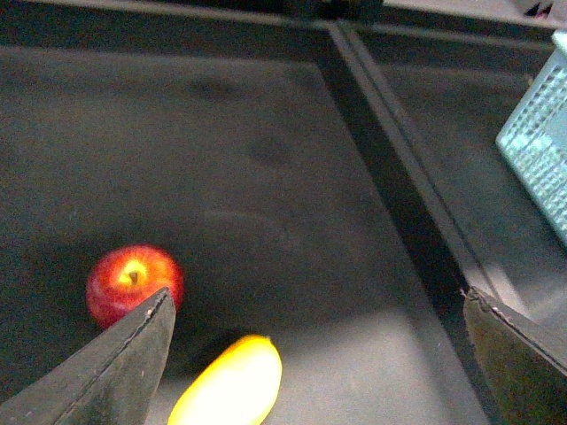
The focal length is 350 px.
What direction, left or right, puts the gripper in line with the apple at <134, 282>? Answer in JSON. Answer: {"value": "left"}
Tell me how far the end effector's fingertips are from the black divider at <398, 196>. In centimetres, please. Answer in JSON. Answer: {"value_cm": 38.9}
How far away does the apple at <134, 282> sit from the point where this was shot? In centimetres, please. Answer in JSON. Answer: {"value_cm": 27.8}
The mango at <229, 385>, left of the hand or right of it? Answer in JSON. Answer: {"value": "left"}
